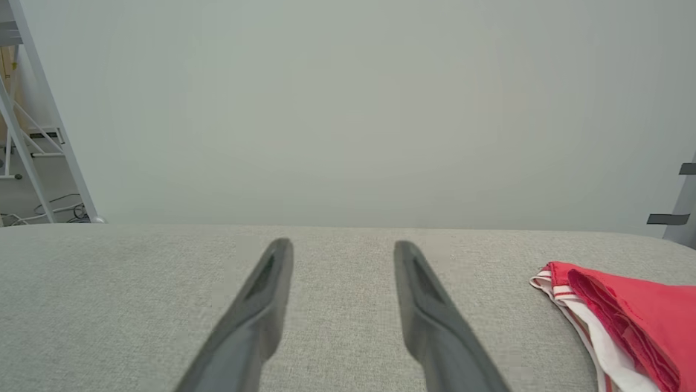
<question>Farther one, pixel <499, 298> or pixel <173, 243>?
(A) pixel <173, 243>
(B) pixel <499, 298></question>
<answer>(A)</answer>
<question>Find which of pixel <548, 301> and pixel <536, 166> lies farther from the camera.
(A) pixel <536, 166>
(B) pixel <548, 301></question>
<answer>(A)</answer>
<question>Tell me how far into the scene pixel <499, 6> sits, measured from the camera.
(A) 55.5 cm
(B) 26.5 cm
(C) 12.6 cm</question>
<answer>(A)</answer>
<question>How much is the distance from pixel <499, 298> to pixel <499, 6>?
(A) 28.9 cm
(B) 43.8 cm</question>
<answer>(B)</answer>
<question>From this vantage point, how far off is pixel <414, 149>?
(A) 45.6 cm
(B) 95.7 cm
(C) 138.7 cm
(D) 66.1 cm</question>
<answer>(D)</answer>
